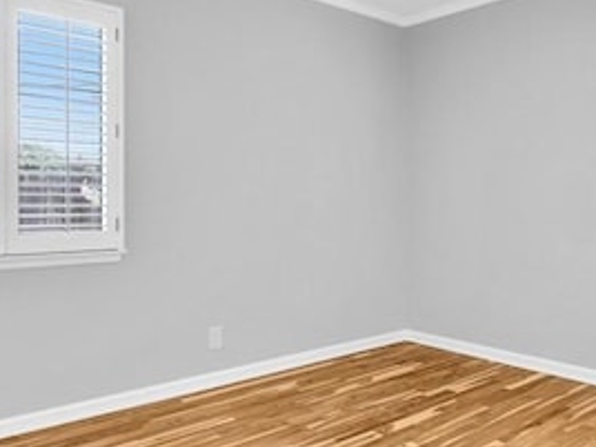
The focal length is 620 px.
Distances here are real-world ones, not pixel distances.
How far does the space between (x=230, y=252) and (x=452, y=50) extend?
2337mm

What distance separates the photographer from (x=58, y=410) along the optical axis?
144 inches

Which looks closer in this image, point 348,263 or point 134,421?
point 134,421

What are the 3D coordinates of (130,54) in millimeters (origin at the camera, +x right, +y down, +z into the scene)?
(-931, -992, 3847)

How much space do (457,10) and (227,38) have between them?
1.82 meters

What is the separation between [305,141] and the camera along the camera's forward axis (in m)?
4.61

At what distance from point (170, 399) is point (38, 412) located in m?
0.69

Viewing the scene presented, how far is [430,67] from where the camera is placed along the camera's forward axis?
4977 millimetres

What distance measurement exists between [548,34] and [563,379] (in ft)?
7.79

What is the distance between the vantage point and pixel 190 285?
412 cm

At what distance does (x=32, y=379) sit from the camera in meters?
3.61

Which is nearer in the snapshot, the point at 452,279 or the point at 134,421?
the point at 134,421

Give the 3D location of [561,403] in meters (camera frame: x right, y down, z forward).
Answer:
(1.57, 1.07, 3.48)

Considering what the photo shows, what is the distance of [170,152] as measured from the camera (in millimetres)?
4021

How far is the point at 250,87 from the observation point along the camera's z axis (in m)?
4.33

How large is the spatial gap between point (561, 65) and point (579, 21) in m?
0.31

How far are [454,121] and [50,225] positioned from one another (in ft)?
9.53

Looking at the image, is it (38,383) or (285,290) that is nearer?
(38,383)

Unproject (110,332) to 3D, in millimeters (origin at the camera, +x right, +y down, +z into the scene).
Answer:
(-1015, 611, 3836)

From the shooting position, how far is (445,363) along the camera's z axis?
14.6 feet

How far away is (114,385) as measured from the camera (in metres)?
3.86
